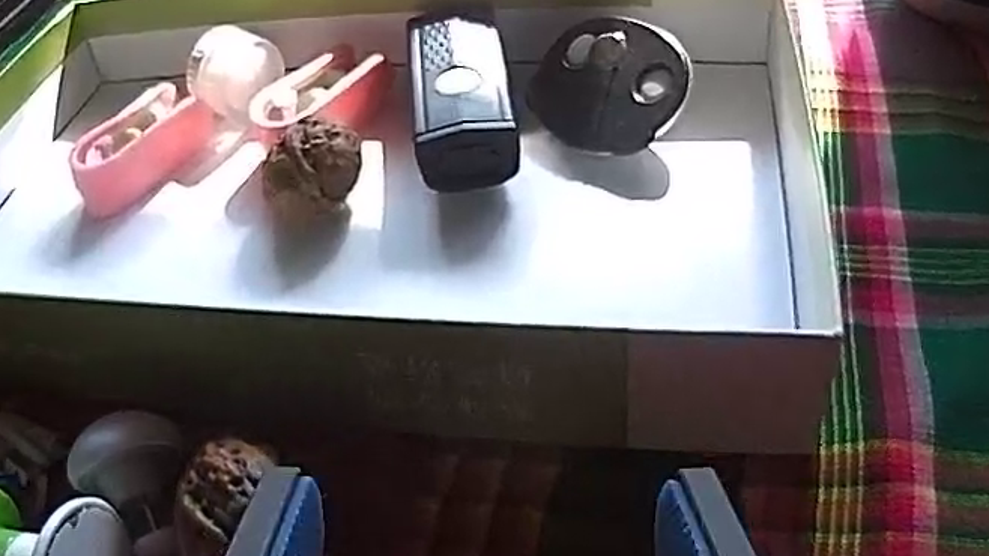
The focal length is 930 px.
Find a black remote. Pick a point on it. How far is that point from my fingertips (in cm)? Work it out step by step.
Where the fingertips would meet: at (487, 514), depth ~ 12.9 cm
Black remote: at (466, 137), depth ~ 23.2 cm
Forward = object depth - fingertip depth = 23.2 - 12.9 = 10.3 cm
Right of the fingertips ~ -0.4 cm
Down from the fingertips ~ -6.7 cm
Distance = sqrt(forward**2 + right**2 + down**2) = sqrt(10.3**2 + (-0.4)**2 + (-6.7)**2) = 12.3 cm
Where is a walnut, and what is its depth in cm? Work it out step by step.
Pixel: (316, 164)
Edges: (311, 117), (311, 218)
Size in pixels = 218 - 117 = 101 px
Real size ~ 2.6 cm
Distance from the camera = focal length * real size / size in pixels = 930 * 2.6 / 101 = 23.9 cm
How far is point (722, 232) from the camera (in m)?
0.222
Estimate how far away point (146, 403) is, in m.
0.199
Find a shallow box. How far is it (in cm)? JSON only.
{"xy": [650, 299], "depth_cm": 20.9}
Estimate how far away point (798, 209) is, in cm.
20.6
